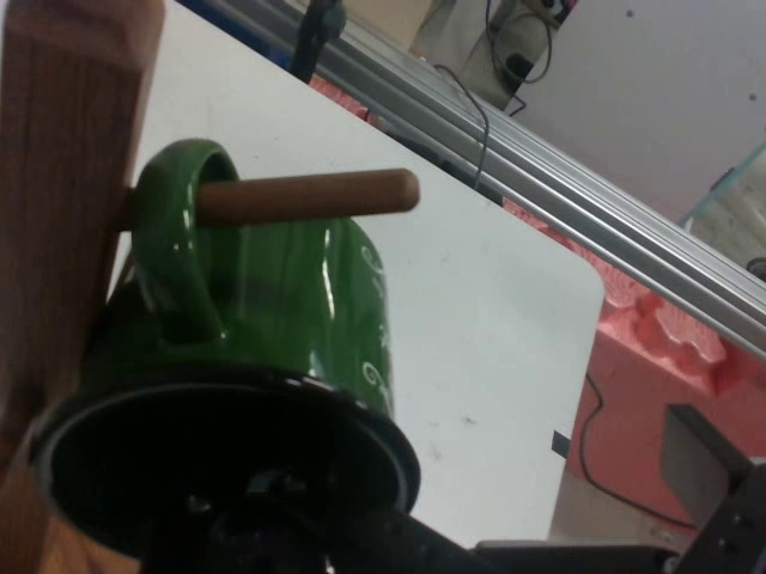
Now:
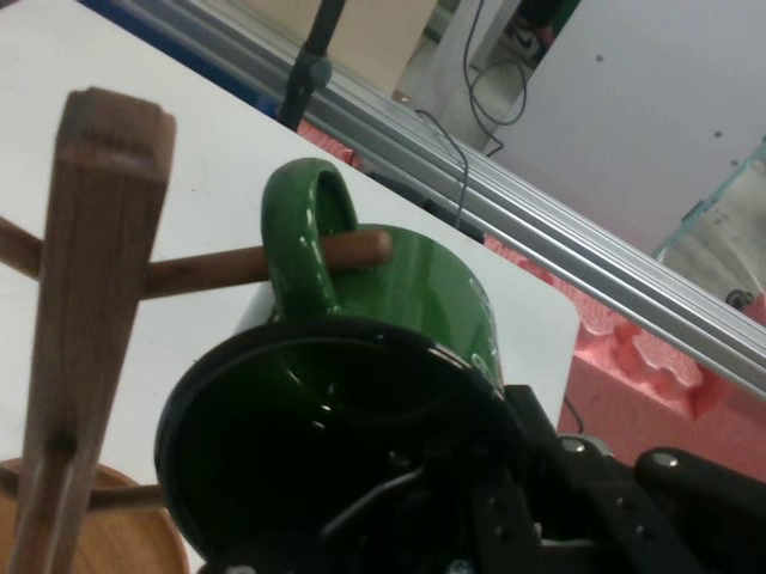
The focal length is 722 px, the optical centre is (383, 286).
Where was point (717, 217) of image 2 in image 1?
[746, 186]
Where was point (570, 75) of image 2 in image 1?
[599, 31]
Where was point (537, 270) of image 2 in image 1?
[559, 237]
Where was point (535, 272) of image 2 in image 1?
[557, 238]
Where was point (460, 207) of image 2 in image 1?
[479, 169]
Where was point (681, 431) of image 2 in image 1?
[701, 407]
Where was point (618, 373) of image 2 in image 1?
[638, 347]
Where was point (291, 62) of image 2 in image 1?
[303, 10]
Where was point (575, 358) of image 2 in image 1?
[597, 331]
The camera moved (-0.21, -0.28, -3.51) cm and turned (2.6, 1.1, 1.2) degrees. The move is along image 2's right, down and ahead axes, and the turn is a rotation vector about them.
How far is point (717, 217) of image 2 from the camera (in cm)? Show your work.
Same point in image 1: (746, 186)
Lens distortion: small
Without the rotation = (746, 186) rotated by (-2.6, -1.1, -1.2) degrees = (725, 213)
Shift in x = 725 - 717 = 8 px, too small to triangulate
Depth by eye ≈ 225.9 cm
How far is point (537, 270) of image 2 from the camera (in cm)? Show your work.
Same point in image 1: (559, 237)
Lens distortion: small
Without the rotation = (559, 237) rotated by (-2.6, -1.1, -1.2) degrees = (543, 266)
Shift in x = 543 - 537 = 6 px, too small to triangulate
Depth by eye ≈ 107.6 cm
